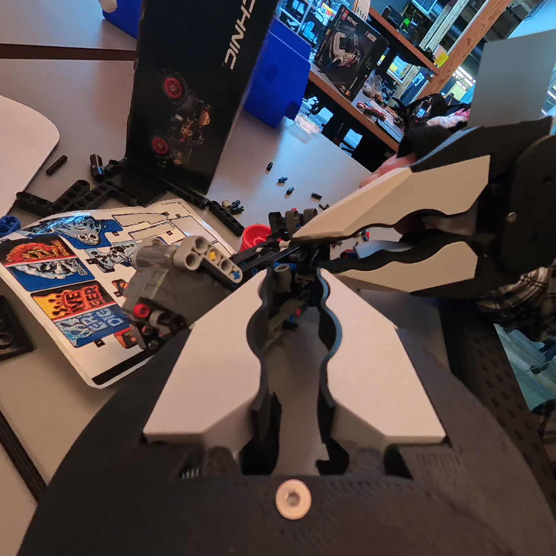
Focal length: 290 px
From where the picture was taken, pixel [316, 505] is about 4 cm away.
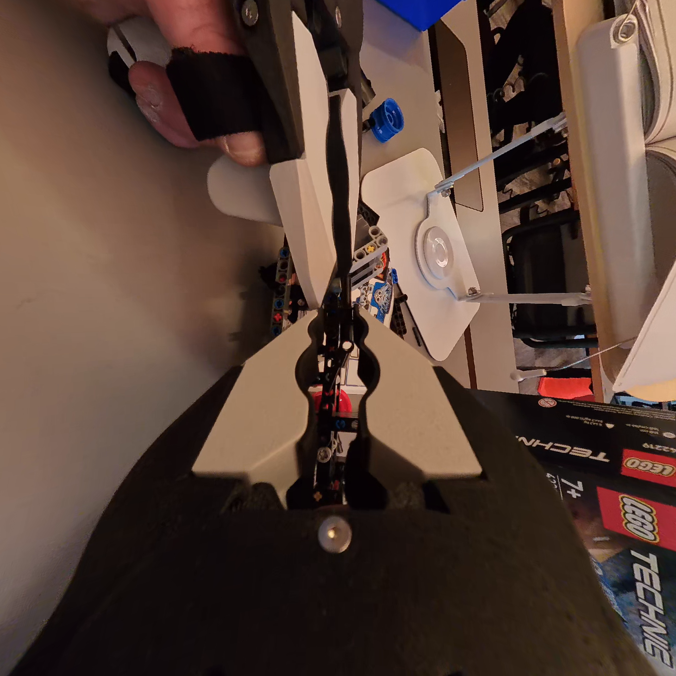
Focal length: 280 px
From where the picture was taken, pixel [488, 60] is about 178 cm away.
